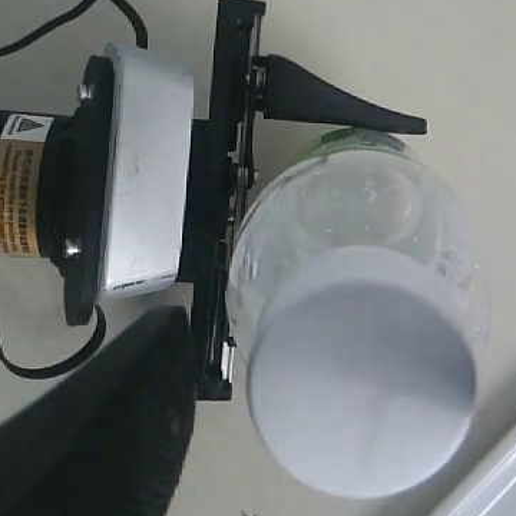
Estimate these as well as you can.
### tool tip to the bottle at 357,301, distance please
0.011 m.

